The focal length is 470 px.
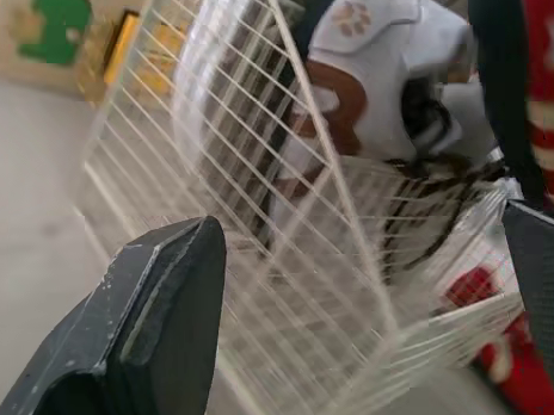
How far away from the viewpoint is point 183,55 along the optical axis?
268 mm

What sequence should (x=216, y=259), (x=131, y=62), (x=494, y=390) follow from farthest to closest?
1. (x=494, y=390)
2. (x=131, y=62)
3. (x=216, y=259)

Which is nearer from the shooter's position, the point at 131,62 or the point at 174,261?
the point at 174,261

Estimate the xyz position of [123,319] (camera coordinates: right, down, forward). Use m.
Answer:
(-0.020, 0.015, 0.064)

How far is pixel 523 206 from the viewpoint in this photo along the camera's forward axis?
0.09m

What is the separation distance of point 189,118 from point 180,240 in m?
0.20

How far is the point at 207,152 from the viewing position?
0.884 ft

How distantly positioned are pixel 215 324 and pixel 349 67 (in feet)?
0.46

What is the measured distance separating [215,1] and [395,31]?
10.5 centimetres

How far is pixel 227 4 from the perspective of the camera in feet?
0.80

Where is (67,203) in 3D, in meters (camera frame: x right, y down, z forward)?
(-0.147, -0.003, 0.344)

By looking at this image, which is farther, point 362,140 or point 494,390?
point 494,390

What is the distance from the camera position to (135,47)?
299mm

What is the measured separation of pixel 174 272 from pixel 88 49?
18.03 inches

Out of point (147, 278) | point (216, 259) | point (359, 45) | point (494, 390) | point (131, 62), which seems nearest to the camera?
point (147, 278)

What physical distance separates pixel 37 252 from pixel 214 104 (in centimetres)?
13.8

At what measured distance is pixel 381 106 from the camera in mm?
202

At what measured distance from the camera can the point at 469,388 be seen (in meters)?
0.41

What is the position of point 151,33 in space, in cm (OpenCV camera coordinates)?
(-7.7, -10.8, 29.6)

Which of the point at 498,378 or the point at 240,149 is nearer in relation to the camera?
the point at 240,149

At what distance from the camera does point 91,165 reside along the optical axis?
337 mm

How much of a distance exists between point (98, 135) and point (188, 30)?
106 mm

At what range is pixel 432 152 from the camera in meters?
0.23
